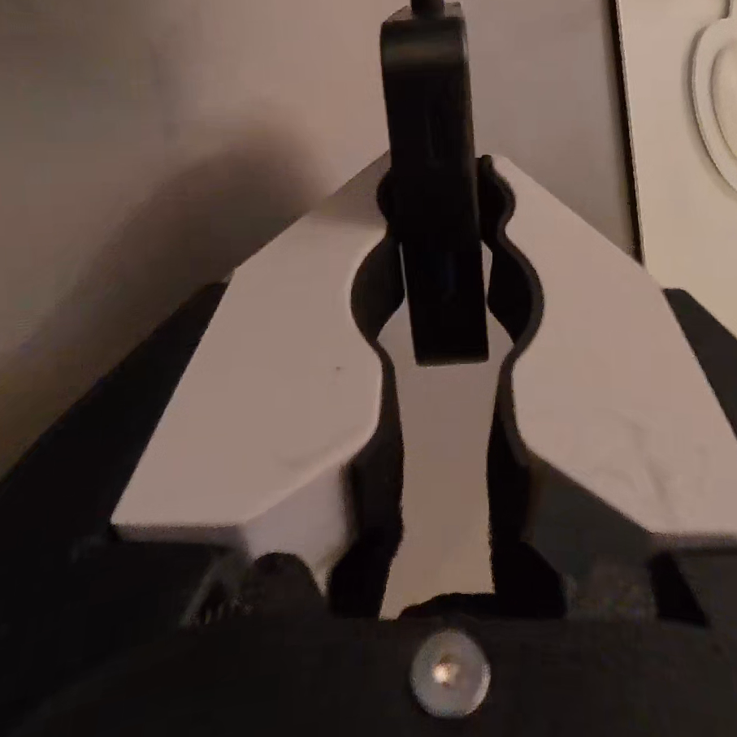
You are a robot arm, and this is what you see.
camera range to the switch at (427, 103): 9.0 cm
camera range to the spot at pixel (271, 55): 16.1 cm
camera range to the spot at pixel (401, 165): 9.6 cm
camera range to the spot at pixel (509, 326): 10.7 cm
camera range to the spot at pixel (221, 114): 15.6 cm
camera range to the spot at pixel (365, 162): 17.7 cm
